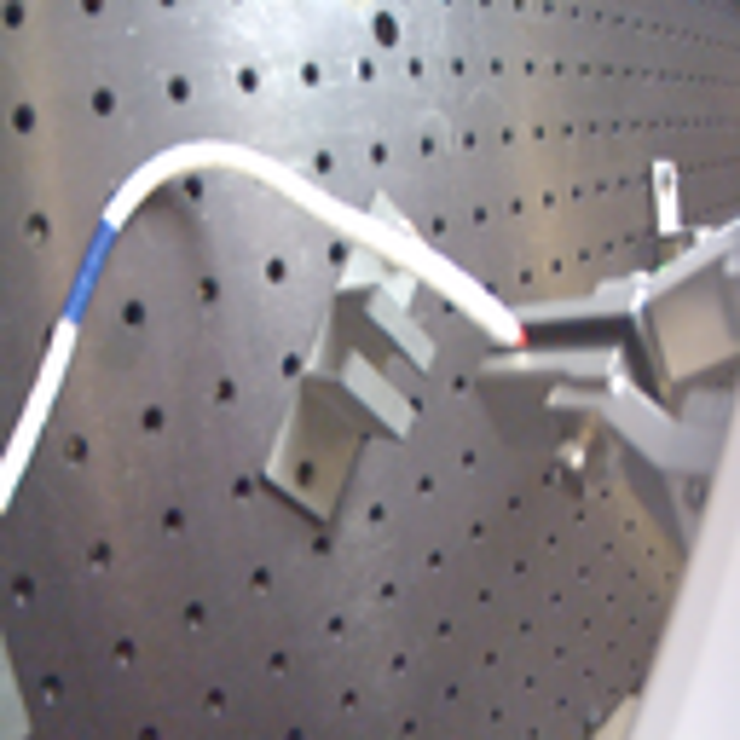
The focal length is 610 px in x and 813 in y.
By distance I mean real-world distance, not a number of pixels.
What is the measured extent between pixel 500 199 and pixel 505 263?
0.021 m

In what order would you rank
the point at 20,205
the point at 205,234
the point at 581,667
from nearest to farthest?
the point at 20,205 → the point at 205,234 → the point at 581,667

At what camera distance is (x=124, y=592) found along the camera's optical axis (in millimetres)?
169

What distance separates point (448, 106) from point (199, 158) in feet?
0.388

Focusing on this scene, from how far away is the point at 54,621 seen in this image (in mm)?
156

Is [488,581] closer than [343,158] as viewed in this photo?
No

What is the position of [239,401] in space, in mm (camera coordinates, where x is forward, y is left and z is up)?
(191, 43, -7)

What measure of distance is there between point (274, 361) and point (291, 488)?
32mm

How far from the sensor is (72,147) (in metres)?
0.156

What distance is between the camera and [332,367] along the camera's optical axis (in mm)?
205

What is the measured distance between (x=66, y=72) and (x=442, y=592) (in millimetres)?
201

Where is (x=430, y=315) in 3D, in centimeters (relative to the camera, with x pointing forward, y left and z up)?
(23.9, -2.2, 1.8)

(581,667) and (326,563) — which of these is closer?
(326,563)

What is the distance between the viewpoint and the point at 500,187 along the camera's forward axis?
0.856 feet

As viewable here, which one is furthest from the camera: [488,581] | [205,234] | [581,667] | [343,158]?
[581,667]

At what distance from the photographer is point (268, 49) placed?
0.633 feet

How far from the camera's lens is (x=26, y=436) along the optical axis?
139 mm

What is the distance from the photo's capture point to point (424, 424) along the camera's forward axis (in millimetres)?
238

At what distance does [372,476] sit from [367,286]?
0.058 m

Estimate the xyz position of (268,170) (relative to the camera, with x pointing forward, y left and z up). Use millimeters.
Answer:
(160, 29, 42)

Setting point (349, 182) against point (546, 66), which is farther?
point (546, 66)

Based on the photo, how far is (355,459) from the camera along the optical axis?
218mm

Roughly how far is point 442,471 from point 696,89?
32.3cm
